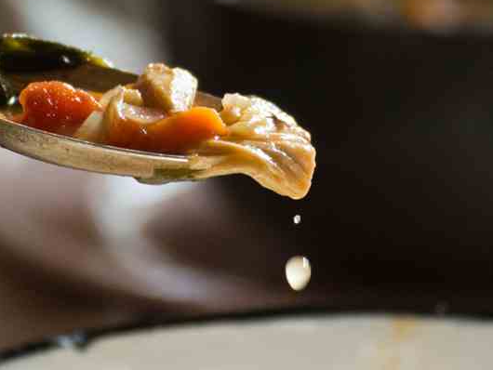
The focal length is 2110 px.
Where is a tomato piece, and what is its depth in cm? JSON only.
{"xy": [171, 131], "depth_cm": 39.3}
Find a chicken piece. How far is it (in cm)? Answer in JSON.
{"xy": [260, 147], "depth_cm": 39.3}
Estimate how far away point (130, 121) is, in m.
0.39
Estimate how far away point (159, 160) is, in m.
0.38
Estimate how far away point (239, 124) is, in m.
0.40
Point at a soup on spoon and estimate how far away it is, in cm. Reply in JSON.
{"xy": [153, 115], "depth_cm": 39.5}
